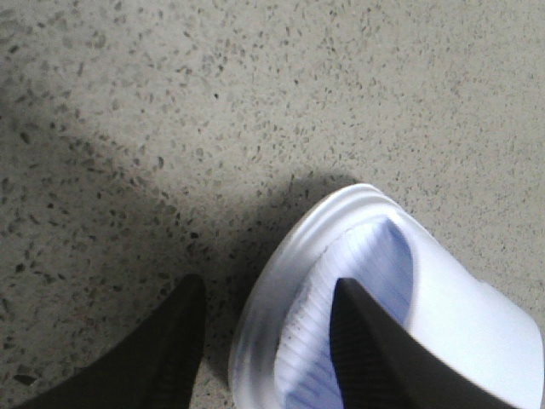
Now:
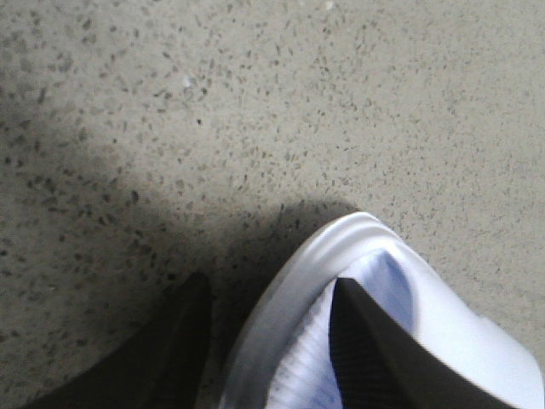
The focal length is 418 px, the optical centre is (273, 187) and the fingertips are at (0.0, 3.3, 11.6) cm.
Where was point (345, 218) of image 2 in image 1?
[348, 188]
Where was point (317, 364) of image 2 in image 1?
[320, 330]
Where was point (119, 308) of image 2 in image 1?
[149, 259]
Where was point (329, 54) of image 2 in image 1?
[336, 36]
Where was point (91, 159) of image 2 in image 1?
[122, 127]
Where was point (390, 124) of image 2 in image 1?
[394, 103]
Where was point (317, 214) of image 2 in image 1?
[325, 185]
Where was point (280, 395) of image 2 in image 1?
[287, 358]
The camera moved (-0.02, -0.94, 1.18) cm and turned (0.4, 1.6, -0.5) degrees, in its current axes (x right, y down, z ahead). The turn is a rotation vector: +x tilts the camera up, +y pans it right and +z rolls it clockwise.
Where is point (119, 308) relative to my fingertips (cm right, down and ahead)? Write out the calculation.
Same point in image 1: (149, 259)
Lens distortion: small
Without the rotation = (149, 259) rotated by (-0.4, -1.6, 0.5) degrees = (135, 262)
Shift in y = 262 − 308 = -46 px
Pixels from centre = 262 − 187 = 75 px
Depth = (focal length × move down − pixels from centre × move ahead) ÷ shift = (418 × (-0.94) − 75 × 1.18) ÷ (-46) = (-392.92 − 88.5) ÷ (-46) = -481.42 ÷ (-46) = 10.5 cm
Right of the camera = (x − centre x) × depth ÷ focal length = (119 − 273) × 10.5 ÷ 418 = -3.9 cm
Down from the camera = (y − centre y) × depth ÷ focal length = (308 − 187) × 10.5 ÷ 418 = 3.0 cm
From the fingertips = (right, down, depth) − fingertips = (-3.9, 3.0, 10.5) − (0.0, 3.3, 11.6) = (-3.9, -0.3, -1.1) cm
If I closed now, would that point be between the fingertips? maybe
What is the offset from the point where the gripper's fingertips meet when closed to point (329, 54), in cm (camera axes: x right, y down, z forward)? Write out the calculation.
Same point in image 1: (336, 36)
Lens distortion: small
Without the rotation = (336, 36) rotated by (-0.4, -1.6, 0.5) degrees = (325, 40)
Shift in y = 40 − 54 = -14 px
Pixels from centre = 40 − 187 = -147 px
Depth = (focal length × move down − pixels from centre × move ahead) ÷ shift = (418 × (-0.94) − (-147) × 1.18) ÷ (-14) = (-392.92 − (-173.46)) ÷ (-14) = -219.46 ÷ (-14) = 15.7 cm
Right of the camera = (x − centre x) × depth ÷ focal length = (329 − 273) × 15.7 ÷ 418 = 2.1 cm
Down from the camera = (y − centre y) × depth ÷ focal length = (54 − 187) × 15.7 ÷ 418 = -5.0 cm
From the fingertips = (right, down, depth) − fingertips = (2.1, -5.0, 15.7) − (0.0, 3.3, 11.6) = (2.1, -8.3, 4.1) cm
If I closed now, would that point be between the fingertips? no
